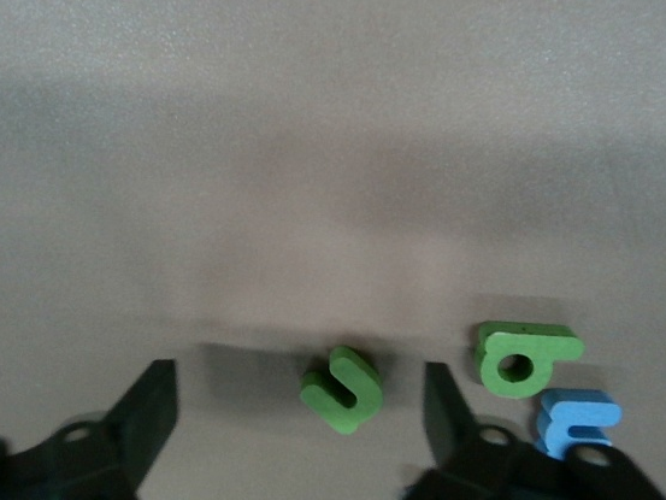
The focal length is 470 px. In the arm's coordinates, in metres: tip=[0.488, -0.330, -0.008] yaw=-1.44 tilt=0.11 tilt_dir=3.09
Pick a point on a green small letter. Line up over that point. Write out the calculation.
Green small letter: at (343, 388)
Spot straight below the gripper: (299, 392)
Gap right in the picture ~ 0.015 m
Gap up in the picture ~ 0.001 m
Picture right, in the arm's axes = (cos(yaw), sin(yaw)) = (cos(-1.44), sin(-1.44)) = (0.130, -0.991)
Picture up, in the arm's axes = (-sin(yaw), cos(yaw)) = (0.991, 0.130)
Move = gap right * picture right + gap up * picture up = 0.015 * (0.130, -0.991) + 0.001 * (0.991, 0.130) = (0.003, -0.015) m
Goal = tip + move = (0.488, -0.330) + (0.003, -0.015) = (0.491, -0.345) m
Distance to move = sqrt(0.003**2 + (-0.015)**2) = 0.015 m
Lined up to begin with (within 0.02 m)? 0.015 < 0.02, so yes
